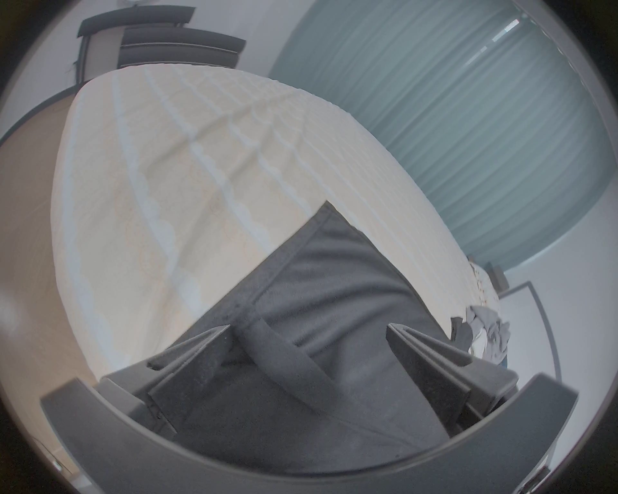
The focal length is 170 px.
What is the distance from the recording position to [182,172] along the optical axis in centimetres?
13.5

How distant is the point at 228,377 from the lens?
0.08 m

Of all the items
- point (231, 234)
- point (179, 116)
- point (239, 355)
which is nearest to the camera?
point (239, 355)

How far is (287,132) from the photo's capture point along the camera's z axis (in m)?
0.29

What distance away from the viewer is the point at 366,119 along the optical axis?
1.20 meters

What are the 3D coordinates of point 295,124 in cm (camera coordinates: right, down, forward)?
(-2.8, -28.3, 33.2)

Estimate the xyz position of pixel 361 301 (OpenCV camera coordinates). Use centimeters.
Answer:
(6.0, 6.1, 17.4)

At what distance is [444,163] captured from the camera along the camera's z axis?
1.03 meters

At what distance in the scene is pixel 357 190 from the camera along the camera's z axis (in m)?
0.32

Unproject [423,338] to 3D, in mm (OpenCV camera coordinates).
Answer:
(57, 45, 66)

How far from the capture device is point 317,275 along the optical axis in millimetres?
159

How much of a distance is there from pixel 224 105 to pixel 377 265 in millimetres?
377

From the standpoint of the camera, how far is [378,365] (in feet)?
0.48

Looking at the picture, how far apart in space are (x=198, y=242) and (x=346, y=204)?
0.724 feet

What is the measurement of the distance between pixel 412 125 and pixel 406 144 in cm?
17.0

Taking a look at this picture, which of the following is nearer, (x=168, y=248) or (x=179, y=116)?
(x=168, y=248)

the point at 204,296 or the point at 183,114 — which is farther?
the point at 183,114

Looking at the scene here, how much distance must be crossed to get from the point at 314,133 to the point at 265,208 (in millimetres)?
315

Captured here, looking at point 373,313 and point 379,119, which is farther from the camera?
point 379,119

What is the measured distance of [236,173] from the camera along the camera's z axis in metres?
0.17

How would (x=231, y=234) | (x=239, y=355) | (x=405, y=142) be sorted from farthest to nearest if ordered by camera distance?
(x=405, y=142) → (x=231, y=234) → (x=239, y=355)

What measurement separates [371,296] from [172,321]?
0.630ft

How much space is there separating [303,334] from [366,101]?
68.38 inches
